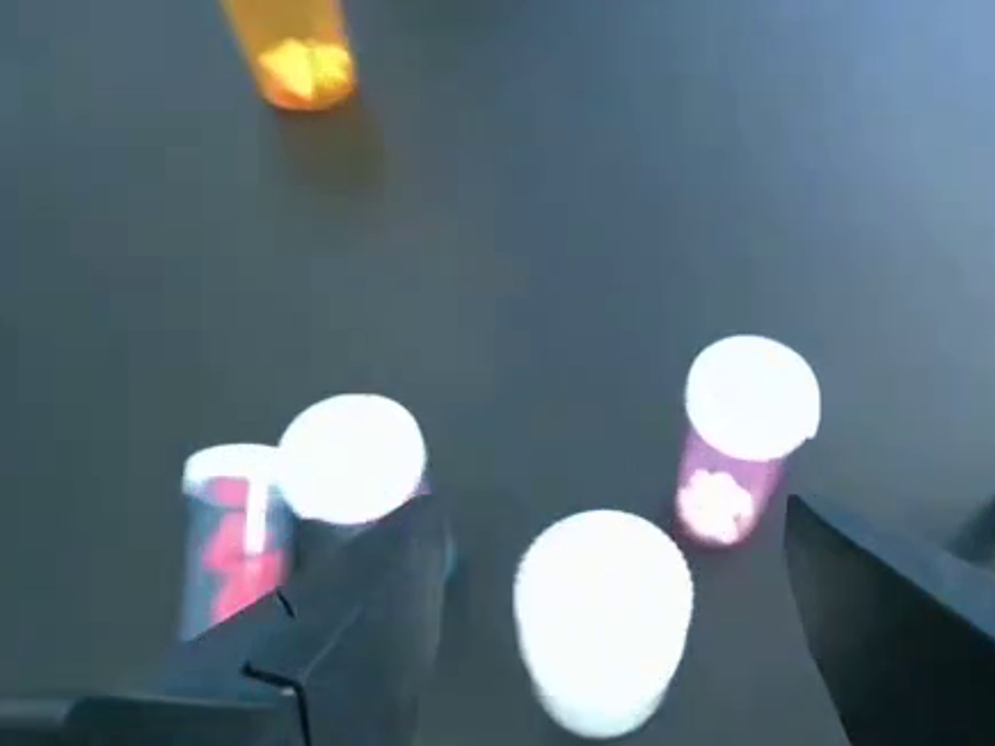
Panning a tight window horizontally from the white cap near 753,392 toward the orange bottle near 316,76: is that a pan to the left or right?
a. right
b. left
b
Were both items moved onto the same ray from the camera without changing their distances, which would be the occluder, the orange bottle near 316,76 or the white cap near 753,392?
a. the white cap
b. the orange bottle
a
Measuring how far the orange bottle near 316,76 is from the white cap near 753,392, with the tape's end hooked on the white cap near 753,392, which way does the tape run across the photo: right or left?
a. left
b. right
a
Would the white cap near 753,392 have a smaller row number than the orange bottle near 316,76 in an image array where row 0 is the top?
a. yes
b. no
b
